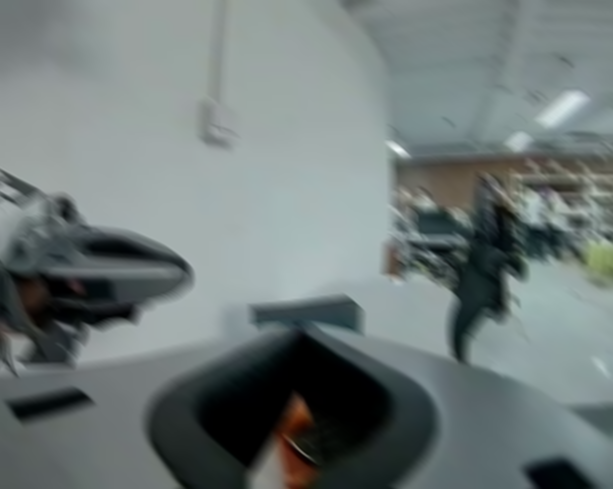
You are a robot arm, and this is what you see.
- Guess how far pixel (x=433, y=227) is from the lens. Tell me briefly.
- Around 3.54 metres.
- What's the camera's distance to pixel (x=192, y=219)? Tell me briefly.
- About 0.50 metres.
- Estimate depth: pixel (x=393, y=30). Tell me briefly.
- Maybe 1.49 metres.
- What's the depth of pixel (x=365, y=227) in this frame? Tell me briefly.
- It's roughly 1.50 metres from the lens.
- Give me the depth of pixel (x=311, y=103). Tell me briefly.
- About 0.87 metres from the camera.
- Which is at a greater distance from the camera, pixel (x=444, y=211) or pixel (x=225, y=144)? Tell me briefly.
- Pixel (x=444, y=211), I'd say.
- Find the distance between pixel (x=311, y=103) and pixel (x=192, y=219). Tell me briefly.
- About 0.69 metres.
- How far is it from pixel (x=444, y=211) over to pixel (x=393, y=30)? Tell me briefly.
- Roughly 2.75 metres in a straight line.
